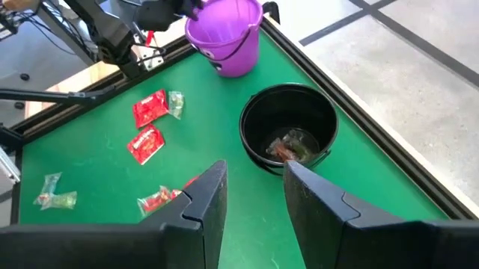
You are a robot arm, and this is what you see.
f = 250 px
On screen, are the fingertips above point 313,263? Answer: yes
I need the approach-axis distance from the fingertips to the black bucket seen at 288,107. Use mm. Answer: 334
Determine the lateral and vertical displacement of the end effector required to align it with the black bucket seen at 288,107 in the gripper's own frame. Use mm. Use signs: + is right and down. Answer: 79, 58
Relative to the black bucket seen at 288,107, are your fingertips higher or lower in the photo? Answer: lower
